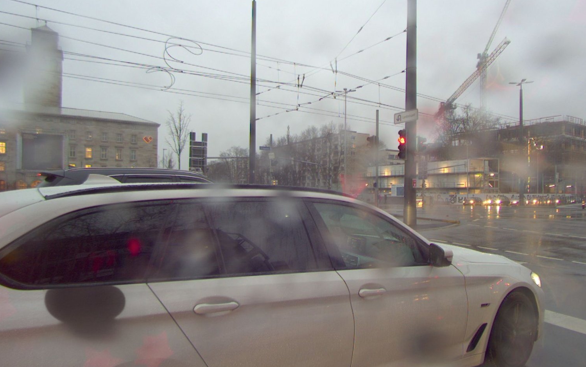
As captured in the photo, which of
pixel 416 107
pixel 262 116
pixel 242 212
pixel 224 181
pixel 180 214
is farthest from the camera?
pixel 262 116

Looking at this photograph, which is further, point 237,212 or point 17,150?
point 17,150

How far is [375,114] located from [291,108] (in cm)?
865

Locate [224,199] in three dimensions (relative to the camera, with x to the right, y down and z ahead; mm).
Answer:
(-386, 88, 2172)

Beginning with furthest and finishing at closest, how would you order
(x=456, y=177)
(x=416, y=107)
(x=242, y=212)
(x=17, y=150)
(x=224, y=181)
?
(x=456, y=177)
(x=17, y=150)
(x=416, y=107)
(x=224, y=181)
(x=242, y=212)

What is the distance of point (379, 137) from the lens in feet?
49.9

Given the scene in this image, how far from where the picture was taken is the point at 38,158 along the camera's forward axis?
1833 inches

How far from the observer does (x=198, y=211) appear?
7.00ft

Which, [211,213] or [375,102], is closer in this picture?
[211,213]

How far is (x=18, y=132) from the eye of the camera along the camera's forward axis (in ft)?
150

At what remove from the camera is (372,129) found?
1526 cm

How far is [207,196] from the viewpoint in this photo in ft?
6.89

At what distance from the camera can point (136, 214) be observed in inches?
77.0

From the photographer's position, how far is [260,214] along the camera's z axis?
2.32 m

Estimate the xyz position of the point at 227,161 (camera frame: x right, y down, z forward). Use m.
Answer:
(-0.39, -0.13, 2.28)

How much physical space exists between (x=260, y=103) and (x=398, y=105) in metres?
10.4

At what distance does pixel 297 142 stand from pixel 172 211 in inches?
849

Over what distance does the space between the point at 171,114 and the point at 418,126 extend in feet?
44.6

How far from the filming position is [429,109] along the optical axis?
47.1 ft

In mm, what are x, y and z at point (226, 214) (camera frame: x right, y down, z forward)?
(-376, 171, 2178)

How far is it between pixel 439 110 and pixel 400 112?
1.45m

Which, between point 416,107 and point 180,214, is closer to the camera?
point 180,214

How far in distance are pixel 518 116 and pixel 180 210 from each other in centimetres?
5340
